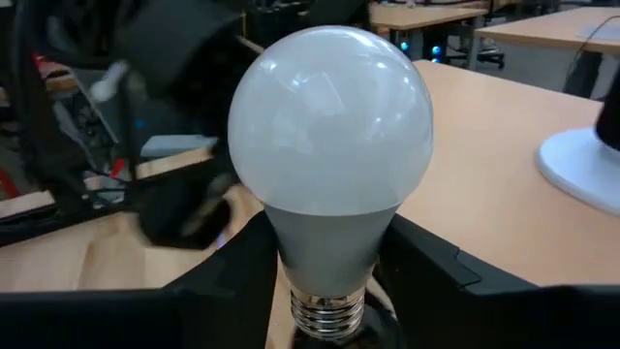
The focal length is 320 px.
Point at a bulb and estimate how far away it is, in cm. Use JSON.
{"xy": [330, 121], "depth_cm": 7.9}
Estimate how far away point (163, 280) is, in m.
0.446
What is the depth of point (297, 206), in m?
0.086
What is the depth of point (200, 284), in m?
0.061
